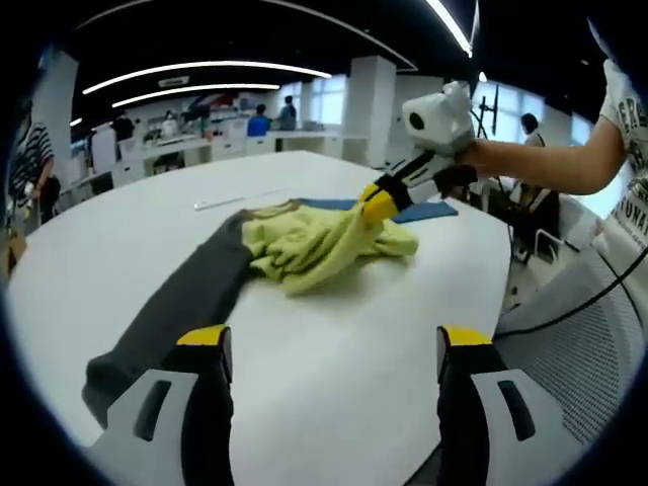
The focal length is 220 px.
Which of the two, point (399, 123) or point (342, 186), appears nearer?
point (342, 186)

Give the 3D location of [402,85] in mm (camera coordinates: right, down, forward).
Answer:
(1645, -3581, 3909)

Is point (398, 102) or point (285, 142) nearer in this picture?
point (285, 142)

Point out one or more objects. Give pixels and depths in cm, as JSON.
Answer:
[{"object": "cloth", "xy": [426, 212], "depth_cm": 52.3}, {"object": "garment", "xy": [294, 248], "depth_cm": 26.0}]

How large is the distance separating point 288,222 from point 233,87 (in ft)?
21.117

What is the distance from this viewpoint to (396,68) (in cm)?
363.7

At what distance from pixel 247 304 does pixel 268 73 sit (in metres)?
6.831

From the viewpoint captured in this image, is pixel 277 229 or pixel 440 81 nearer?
pixel 277 229

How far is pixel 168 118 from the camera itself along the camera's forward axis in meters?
3.711

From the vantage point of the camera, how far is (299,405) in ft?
0.445

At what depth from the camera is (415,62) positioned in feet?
10.598

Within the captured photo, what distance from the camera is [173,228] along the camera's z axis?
35.0 centimetres

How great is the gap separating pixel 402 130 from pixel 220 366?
5.165 meters

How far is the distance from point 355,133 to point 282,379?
470.1cm

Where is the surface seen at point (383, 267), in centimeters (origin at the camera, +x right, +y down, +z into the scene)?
(7.5, 4.3, 31.0)

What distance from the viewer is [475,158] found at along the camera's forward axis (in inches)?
8.06

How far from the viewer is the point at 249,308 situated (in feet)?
0.729

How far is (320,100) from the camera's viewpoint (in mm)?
4768
